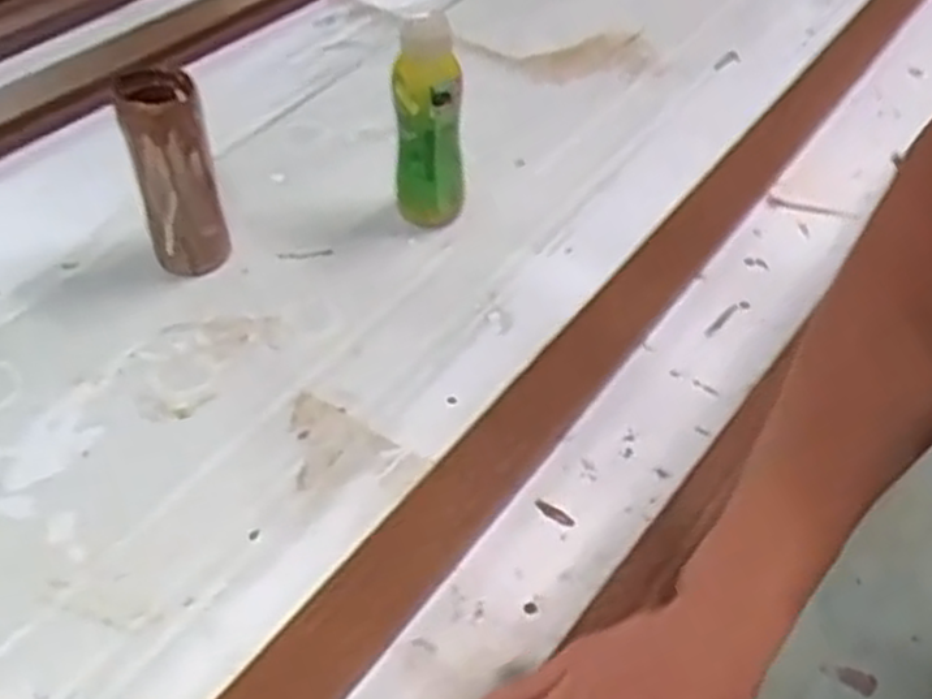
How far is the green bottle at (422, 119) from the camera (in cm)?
84.8
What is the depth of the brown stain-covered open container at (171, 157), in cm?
79.9
